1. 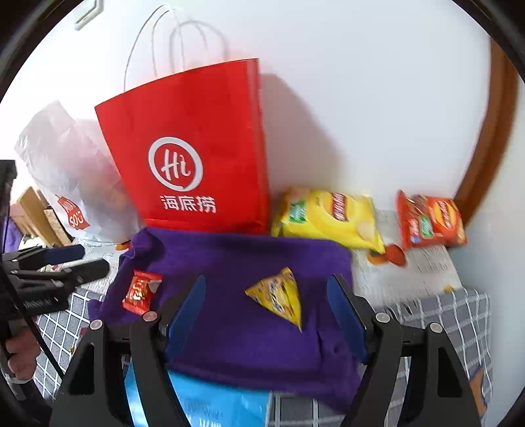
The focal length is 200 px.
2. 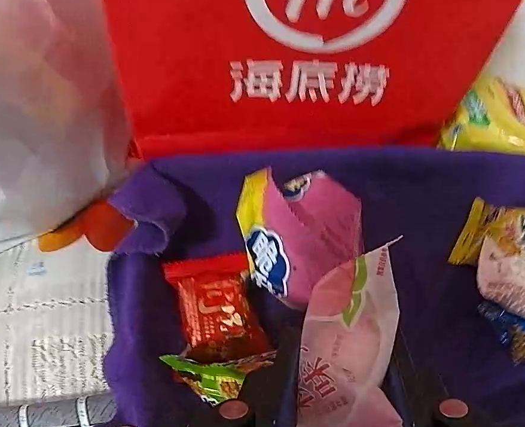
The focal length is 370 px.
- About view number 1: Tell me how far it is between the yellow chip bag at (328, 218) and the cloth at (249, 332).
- 20.5 centimeters
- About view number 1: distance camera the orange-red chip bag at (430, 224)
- 29.5 centimeters
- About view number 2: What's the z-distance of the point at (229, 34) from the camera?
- 17.9 centimeters
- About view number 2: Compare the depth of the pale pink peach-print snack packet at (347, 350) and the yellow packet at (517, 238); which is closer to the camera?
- the pale pink peach-print snack packet
